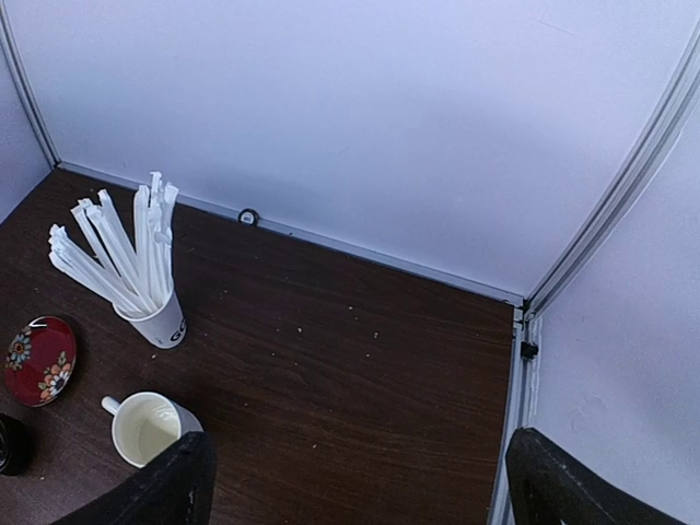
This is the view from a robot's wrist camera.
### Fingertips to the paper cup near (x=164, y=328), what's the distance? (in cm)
43.5 cm

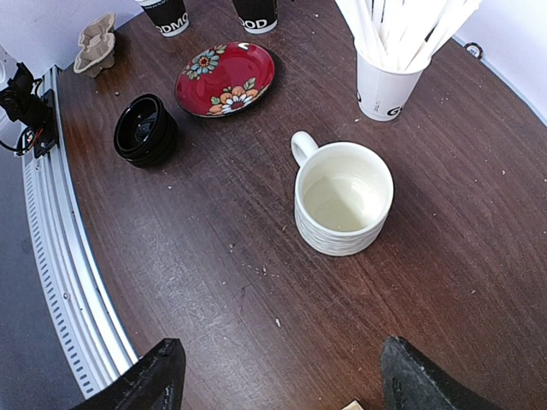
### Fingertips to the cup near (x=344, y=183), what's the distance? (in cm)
23.9 cm

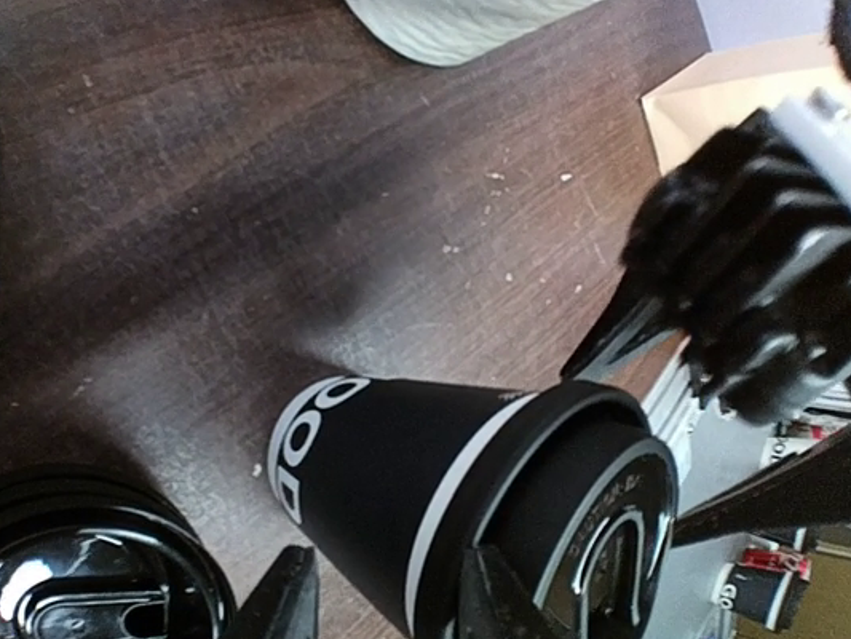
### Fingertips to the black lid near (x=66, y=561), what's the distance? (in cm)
9.0 cm

